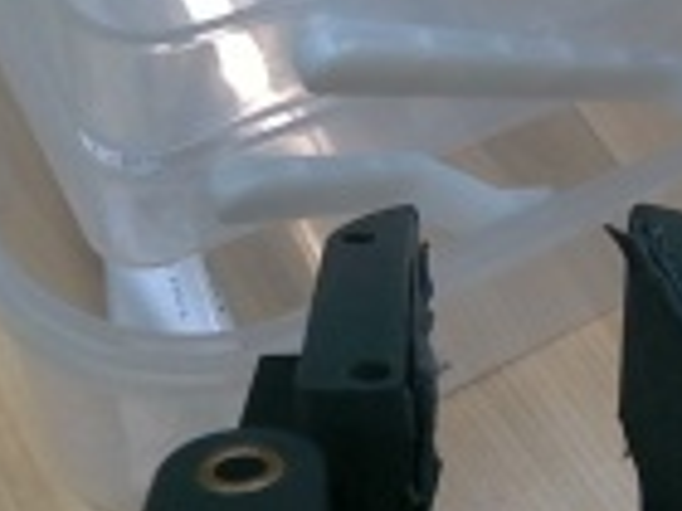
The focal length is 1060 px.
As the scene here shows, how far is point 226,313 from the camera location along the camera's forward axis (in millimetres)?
262

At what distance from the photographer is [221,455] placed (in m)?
0.073

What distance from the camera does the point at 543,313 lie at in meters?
0.258

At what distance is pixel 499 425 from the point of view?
26.4cm

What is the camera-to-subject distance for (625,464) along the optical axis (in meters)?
0.264

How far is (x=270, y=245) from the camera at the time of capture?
275 mm

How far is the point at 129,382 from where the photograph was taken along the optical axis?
0.517 ft

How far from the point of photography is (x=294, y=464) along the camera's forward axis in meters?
0.071
